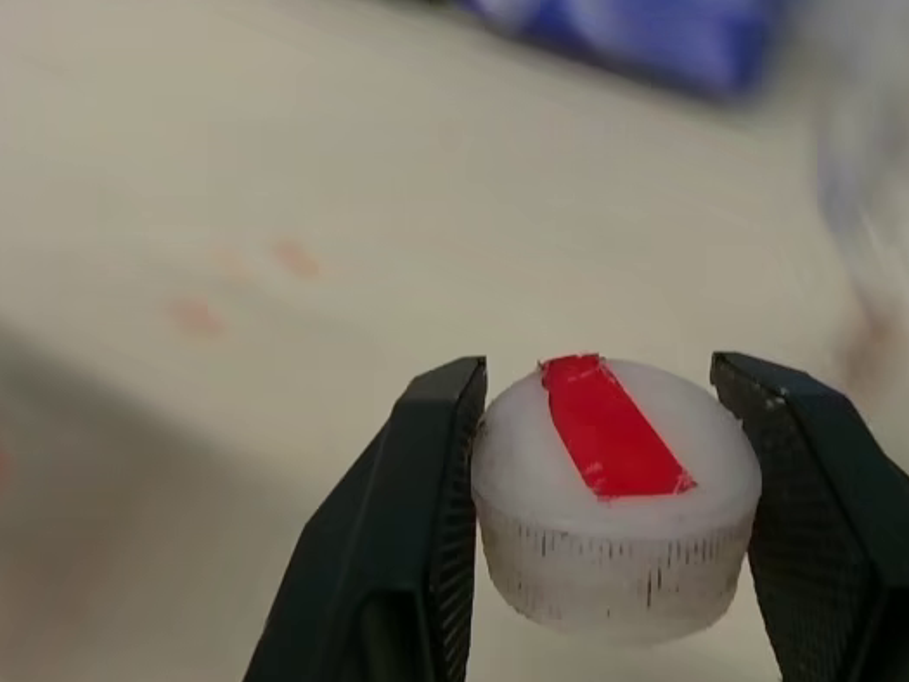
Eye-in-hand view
Q1. How far away from the viewer does the cap at (613, 490) sit?
1) 0.8 in
2) 2.9 in
3) 5.3 in
4) 1.6 in
A1. 2

Q2. What does the cap at (613, 490) measure across?
1) 1.3 in
2) 0.8 in
A2. 1

